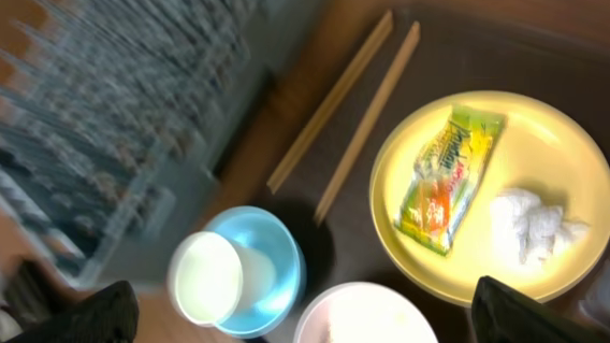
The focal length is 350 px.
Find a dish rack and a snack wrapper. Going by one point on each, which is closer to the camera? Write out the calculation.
Dish rack: pixel (97, 155), depth ≈ 51.2 cm
Snack wrapper: pixel (454, 155), depth ≈ 32.4 cm
Comparison: 32.4 < 51.2
Answer: snack wrapper
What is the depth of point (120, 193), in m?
0.481
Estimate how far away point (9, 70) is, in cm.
69.6
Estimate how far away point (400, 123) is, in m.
0.362
